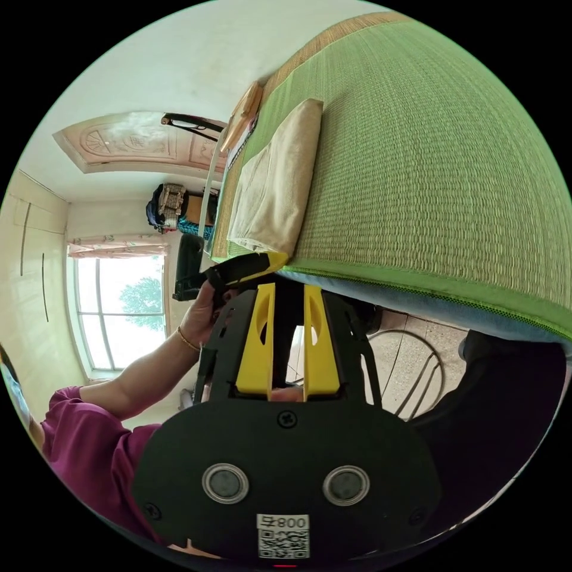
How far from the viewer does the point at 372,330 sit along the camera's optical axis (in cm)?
71.9

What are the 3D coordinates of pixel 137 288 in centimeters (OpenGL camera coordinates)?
(-291.7, 5.4, -244.9)

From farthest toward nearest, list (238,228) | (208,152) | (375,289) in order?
(208,152)
(238,228)
(375,289)

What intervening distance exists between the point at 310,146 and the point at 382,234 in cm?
23.3

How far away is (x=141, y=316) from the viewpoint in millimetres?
2585

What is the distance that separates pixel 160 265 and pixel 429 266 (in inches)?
142.28

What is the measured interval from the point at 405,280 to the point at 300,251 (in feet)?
0.605

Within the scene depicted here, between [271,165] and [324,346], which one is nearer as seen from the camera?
[324,346]

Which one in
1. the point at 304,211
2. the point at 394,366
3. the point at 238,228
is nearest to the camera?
the point at 304,211

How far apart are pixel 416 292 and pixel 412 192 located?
107mm

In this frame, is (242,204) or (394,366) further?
(394,366)

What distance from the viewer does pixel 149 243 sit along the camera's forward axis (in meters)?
2.343

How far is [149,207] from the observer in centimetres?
172.6

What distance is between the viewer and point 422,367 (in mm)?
571

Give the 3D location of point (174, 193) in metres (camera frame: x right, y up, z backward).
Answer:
(-1.603, 1.362, -1.792)

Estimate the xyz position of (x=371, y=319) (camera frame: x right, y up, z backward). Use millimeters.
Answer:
(370, -125, -692)

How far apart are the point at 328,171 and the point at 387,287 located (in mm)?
218

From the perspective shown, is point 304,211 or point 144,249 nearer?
point 304,211

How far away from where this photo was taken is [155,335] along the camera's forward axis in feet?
9.269

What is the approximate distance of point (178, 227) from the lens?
7.529 feet

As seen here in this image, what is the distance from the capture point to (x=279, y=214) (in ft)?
1.025

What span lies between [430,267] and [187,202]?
2.848m

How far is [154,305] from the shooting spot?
2.723 meters
